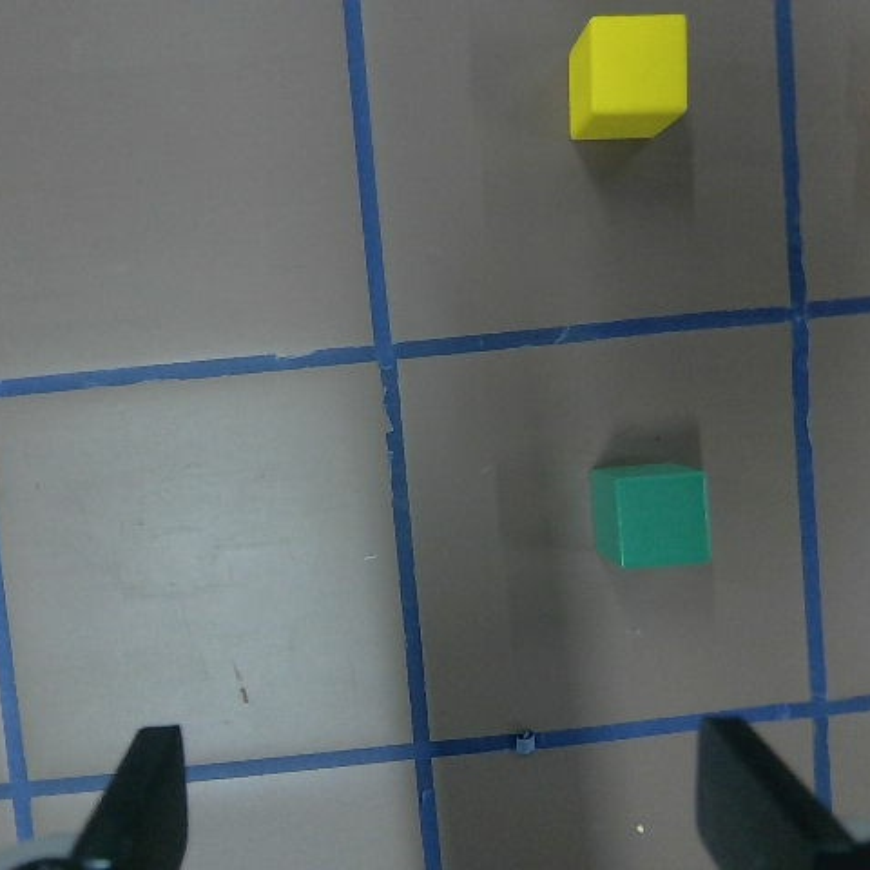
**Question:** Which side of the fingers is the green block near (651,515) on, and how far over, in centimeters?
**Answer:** right 13.4 centimeters

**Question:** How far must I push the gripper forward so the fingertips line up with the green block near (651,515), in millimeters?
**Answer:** 283 millimeters

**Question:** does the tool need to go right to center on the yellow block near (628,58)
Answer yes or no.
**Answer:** yes

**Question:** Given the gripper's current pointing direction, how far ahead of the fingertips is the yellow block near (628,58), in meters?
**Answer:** 0.292 meters

